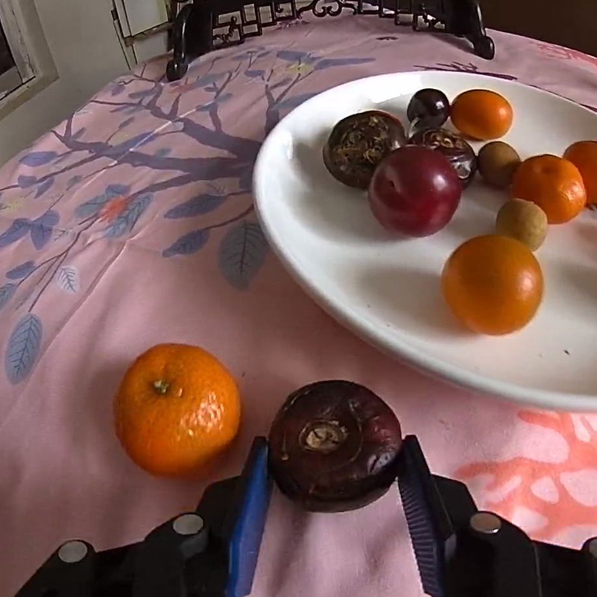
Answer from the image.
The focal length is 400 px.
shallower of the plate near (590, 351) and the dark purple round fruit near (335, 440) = dark purple round fruit
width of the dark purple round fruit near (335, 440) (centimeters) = 3.8
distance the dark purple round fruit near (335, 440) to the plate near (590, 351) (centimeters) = 10.8
